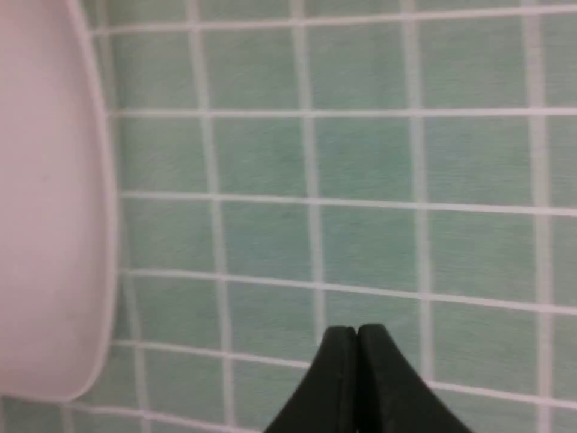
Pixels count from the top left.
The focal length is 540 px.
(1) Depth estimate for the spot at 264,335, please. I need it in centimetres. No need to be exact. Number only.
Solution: 28
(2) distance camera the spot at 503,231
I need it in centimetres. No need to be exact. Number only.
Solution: 23
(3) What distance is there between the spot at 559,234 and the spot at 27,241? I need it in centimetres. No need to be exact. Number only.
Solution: 27
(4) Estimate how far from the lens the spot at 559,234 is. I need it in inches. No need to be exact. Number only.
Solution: 9
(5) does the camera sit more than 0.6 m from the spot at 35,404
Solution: no
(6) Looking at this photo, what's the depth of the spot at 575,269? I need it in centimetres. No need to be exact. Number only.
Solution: 22
